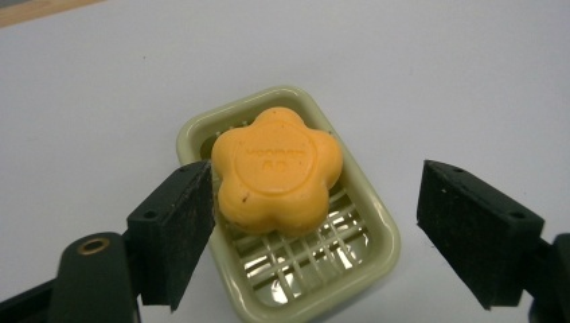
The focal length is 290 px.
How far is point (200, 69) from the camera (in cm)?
23.0
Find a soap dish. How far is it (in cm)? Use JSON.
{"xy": [375, 228], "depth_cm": 14.4}
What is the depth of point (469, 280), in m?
0.077
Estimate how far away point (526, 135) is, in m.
0.198
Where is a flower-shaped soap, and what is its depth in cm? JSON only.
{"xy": [277, 172], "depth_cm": 13.2}
